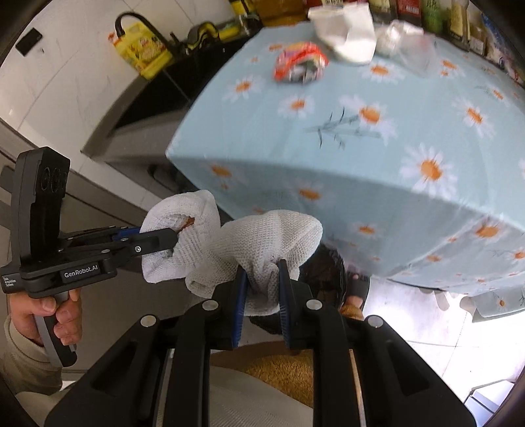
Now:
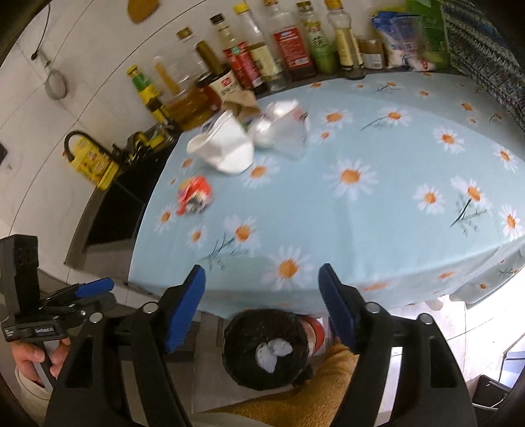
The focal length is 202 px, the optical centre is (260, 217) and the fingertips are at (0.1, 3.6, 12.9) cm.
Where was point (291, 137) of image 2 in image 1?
[417, 56]
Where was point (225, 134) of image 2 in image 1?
[358, 19]
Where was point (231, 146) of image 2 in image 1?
[357, 33]
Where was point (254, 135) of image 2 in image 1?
[378, 38]
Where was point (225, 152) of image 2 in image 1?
[350, 37]
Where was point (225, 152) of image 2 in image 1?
[350, 36]
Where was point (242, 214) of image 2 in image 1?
[367, 97]
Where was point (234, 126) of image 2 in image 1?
[367, 18]
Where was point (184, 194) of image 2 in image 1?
[293, 55]
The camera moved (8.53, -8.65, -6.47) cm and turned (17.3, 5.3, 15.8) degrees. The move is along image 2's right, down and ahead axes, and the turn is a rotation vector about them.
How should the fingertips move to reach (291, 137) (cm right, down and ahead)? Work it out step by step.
In image 1: (417, 56)
Lens distortion: too large to triangulate
Estimated depth ≈ 27.3 cm
Right of the camera ≈ 4.5 cm
Down from the camera ≈ -11.7 cm
Offset = (right, down, depth) − fingertips = (4.5, -11.7, 27.3) − (0.1, 3.6, 12.9) = (4.4, -15.3, 14.4) cm
Would closing now pinch that exact spot? no
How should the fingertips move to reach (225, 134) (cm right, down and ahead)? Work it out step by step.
In image 1: (358, 19)
Lens distortion: too large to triangulate
Estimated depth ≈ 25.7 cm
Right of the camera ≈ -4.7 cm
Down from the camera ≈ -11.4 cm
Offset = (right, down, depth) − fingertips = (-4.7, -11.4, 25.7) − (0.1, 3.6, 12.9) = (-4.8, -15.0, 12.8) cm
Would closing now pinch that exact spot? no
